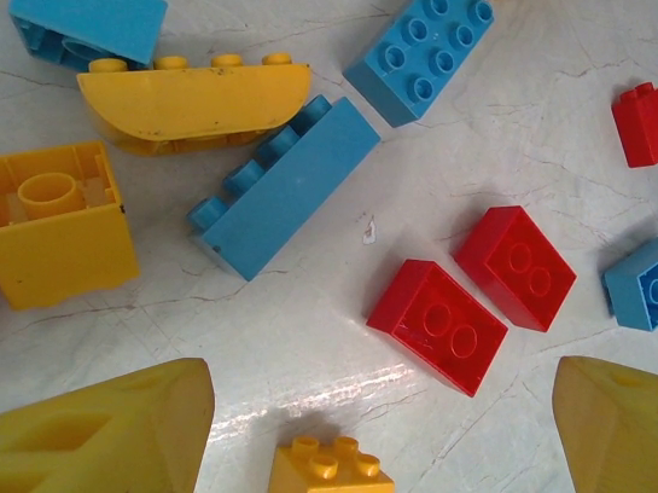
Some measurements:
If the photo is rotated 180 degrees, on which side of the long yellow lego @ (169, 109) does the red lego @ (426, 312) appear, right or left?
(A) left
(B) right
A

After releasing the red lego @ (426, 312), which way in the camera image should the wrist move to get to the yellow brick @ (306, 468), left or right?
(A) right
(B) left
B

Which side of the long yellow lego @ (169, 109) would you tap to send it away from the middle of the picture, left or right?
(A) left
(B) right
B

